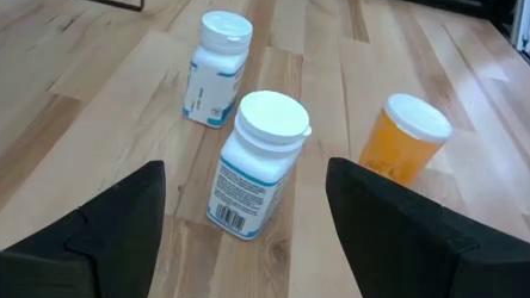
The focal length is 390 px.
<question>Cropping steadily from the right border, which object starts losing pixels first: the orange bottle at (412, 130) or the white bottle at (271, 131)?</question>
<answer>the orange bottle</answer>
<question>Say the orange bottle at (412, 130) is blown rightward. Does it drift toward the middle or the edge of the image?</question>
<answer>the edge</answer>
